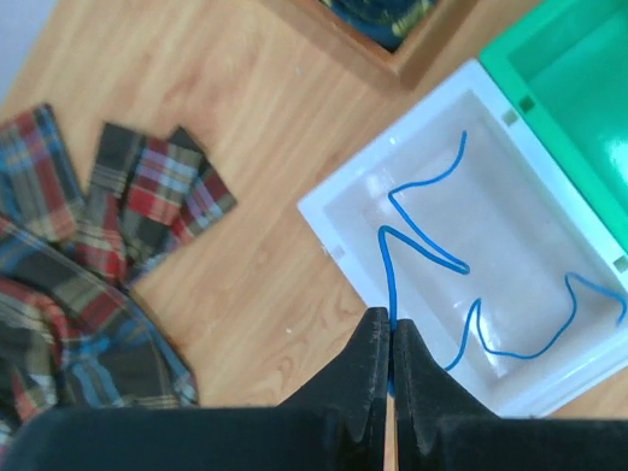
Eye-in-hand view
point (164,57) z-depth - 0.411 metres
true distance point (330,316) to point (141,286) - 0.155 metres
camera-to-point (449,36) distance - 0.323 metres
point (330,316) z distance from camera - 0.366 metres
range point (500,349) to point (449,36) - 0.202 metres
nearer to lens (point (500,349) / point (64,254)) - point (500,349)
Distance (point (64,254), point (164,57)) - 0.172 metres
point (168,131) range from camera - 0.411 metres
